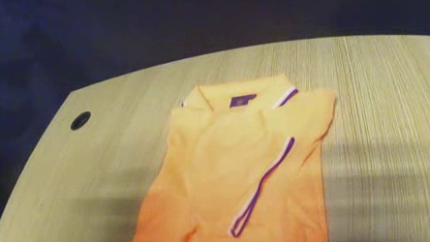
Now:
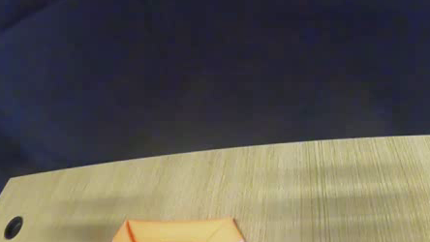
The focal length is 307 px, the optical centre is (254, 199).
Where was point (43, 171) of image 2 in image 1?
[106, 79]
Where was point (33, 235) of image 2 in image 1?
[102, 124]
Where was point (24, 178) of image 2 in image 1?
[86, 89]
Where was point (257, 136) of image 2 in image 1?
[296, 35]
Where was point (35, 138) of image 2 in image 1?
[106, 49]
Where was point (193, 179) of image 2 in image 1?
[248, 65]
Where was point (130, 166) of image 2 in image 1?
[192, 65]
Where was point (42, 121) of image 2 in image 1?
[117, 31]
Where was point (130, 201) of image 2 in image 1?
[196, 84]
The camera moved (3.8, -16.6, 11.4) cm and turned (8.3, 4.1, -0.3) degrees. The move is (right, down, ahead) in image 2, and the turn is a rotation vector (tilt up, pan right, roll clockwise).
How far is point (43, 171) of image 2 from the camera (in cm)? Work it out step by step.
Match in image 1: (106, 79)
Lens distortion: too large to triangulate
Estimated depth ≈ 54.2 cm
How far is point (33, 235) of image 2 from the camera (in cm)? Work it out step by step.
Match in image 1: (102, 124)
Lens distortion: too large to triangulate
Estimated depth ≈ 42.9 cm
